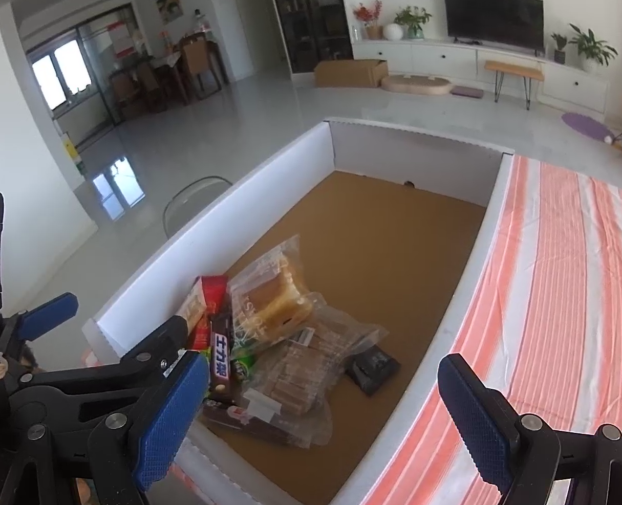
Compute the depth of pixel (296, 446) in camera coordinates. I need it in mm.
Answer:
244 millimetres
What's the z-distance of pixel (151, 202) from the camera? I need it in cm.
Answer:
187.5 centimetres
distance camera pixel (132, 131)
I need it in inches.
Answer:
136.0 inches
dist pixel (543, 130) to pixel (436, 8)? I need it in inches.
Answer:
57.6 inches
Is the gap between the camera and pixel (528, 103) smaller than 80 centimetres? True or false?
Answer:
false
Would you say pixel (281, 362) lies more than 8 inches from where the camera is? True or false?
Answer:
true
